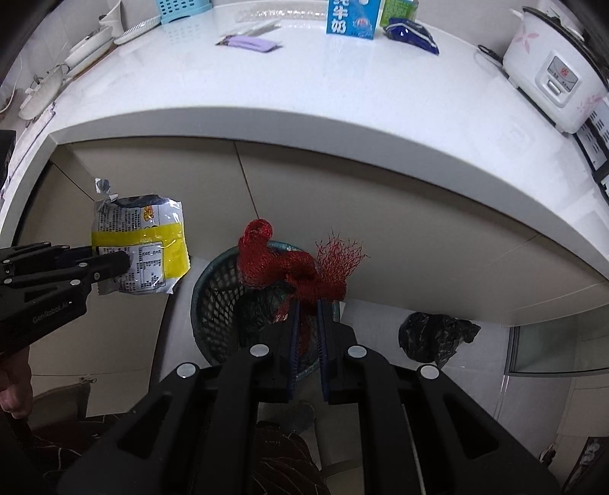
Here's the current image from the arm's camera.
Hey, which is nearer the camera, the crumpled black bag at (434,335) or the white counter at (342,87)? -> the white counter
Tell me the distance from the camera to the spot at pixel (301,107). -> 147 millimetres
Camera-to-basket at (213,300) range? -> 465 millimetres
Distance of the spot at pixel (385,260) from camera < 830 millimetres? -> yes
I want to know how far the basket at (213,300) is from the white counter at (342,87). -> 456 millimetres
